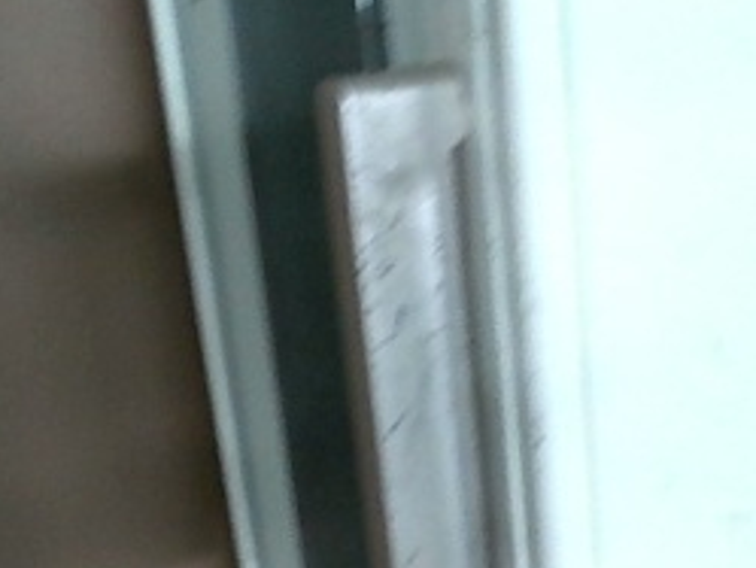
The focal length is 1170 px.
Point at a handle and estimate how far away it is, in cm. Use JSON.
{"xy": [393, 126], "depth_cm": 22.7}
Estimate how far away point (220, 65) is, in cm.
33.5
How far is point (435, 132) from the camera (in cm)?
23.2
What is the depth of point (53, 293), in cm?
38.6
